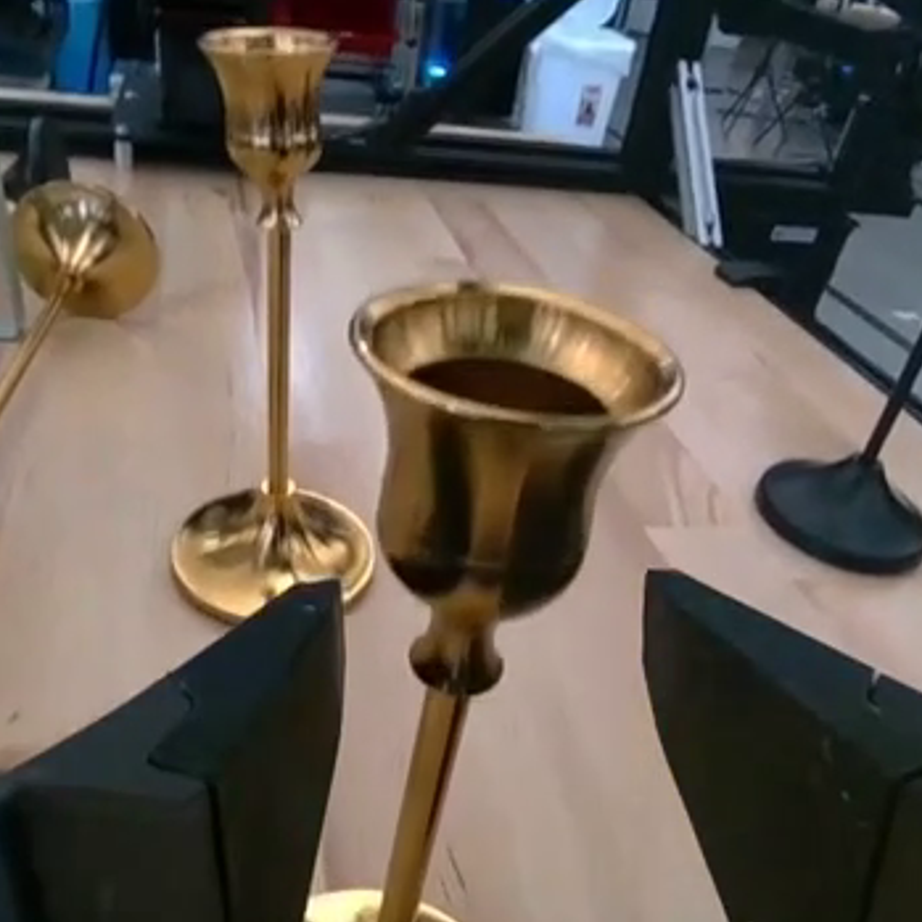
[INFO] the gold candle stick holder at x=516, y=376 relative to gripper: 0.0 cm right / 3.2 cm up / 0.5 cm back
